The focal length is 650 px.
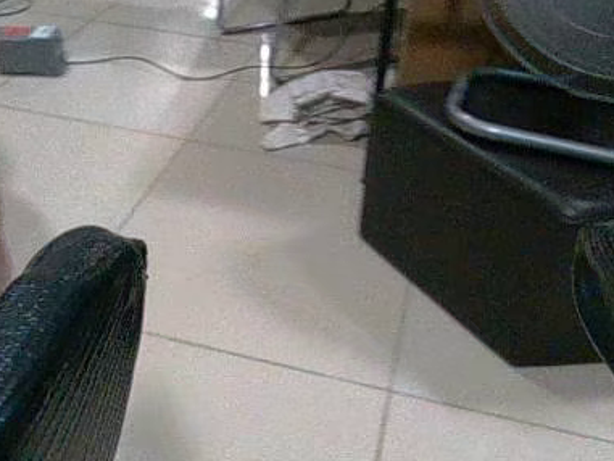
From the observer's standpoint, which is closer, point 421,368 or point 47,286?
point 47,286

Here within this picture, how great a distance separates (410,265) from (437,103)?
0.28 meters

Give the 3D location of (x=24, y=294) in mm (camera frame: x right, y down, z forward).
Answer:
(-31, 7, 72)

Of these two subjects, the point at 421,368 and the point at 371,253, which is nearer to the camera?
the point at 421,368

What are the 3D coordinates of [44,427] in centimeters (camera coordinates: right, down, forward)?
(-2.6, 1.9, 6.5)

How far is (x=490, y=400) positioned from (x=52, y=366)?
0.97 m

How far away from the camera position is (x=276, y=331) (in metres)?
1.05

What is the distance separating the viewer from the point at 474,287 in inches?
39.79

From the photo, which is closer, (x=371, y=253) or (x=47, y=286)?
(x=47, y=286)

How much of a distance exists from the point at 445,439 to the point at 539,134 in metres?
0.44

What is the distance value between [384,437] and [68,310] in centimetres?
89.7

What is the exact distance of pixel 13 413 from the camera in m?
0.06

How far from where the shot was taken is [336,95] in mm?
1448

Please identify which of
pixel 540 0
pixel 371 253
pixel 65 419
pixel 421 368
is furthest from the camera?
pixel 371 253

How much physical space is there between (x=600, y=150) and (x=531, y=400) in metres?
0.37

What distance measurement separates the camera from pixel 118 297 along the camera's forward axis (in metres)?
0.09

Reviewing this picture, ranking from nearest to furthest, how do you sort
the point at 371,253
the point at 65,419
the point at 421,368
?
the point at 65,419
the point at 421,368
the point at 371,253

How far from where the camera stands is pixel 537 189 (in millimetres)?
849

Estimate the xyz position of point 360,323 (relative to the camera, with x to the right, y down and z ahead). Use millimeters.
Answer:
(85, 148, 1071)

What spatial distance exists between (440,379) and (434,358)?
0.04m

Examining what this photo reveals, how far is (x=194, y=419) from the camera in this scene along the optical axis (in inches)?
36.59

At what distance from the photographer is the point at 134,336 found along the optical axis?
3.84 inches

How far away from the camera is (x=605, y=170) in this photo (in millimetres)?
874
